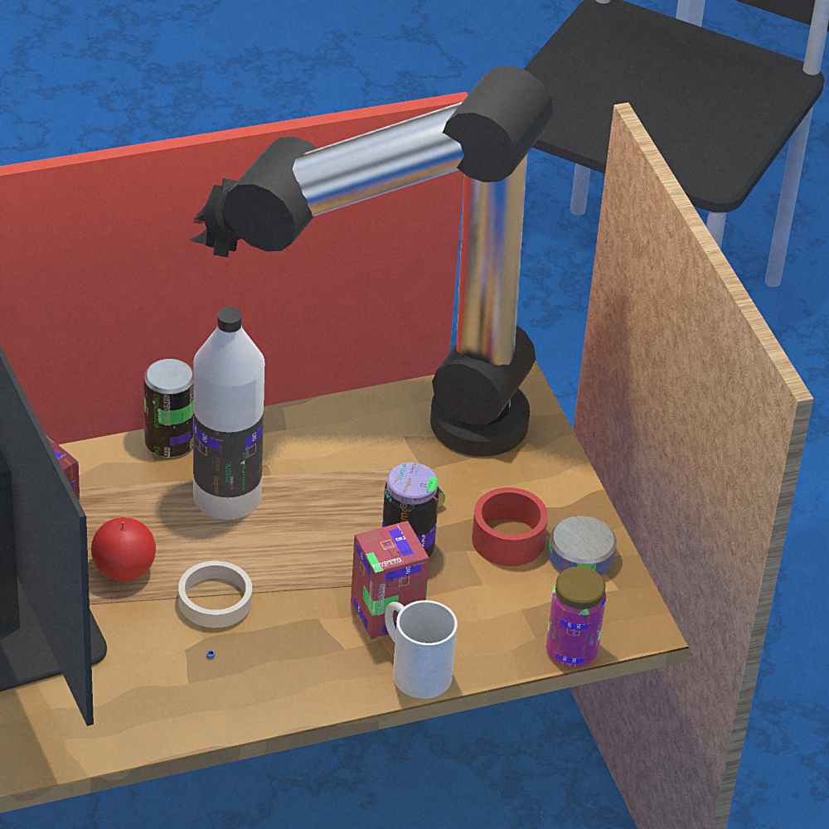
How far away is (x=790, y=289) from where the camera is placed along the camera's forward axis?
16.527ft

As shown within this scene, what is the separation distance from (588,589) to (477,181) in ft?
1.702

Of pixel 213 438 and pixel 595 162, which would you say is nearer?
pixel 213 438

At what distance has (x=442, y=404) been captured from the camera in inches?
148.48

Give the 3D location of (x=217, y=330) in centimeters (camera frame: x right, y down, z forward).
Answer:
(-24.1, -10.3, 351.4)

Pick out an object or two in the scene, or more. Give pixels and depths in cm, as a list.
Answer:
- can (582, 545): 363.9 cm

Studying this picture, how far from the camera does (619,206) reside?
3748 millimetres

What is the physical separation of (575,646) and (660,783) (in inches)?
22.83

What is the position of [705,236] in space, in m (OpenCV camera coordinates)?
(0.355, -0.217, 3.515)

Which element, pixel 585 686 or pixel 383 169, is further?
pixel 585 686

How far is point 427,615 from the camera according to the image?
348.5 centimetres

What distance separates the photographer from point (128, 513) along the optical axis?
368.4 centimetres

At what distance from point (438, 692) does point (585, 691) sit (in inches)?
31.85

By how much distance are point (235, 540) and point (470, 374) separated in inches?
14.64

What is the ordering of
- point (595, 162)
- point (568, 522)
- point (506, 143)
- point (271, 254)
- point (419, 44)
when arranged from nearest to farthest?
point (506, 143), point (568, 522), point (271, 254), point (595, 162), point (419, 44)

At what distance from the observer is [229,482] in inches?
143.32

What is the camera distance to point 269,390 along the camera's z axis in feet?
14.120

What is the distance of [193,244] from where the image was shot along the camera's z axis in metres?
4.060
